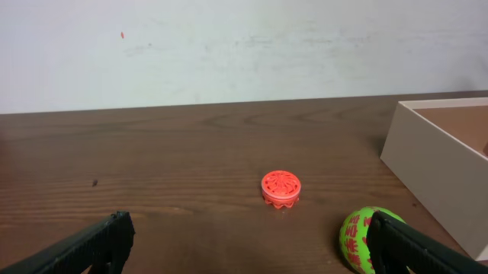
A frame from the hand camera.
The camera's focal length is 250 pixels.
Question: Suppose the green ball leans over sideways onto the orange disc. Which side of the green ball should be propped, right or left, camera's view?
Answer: left

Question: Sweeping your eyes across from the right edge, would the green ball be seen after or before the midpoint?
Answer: before

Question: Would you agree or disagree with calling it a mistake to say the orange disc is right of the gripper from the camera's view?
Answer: disagree

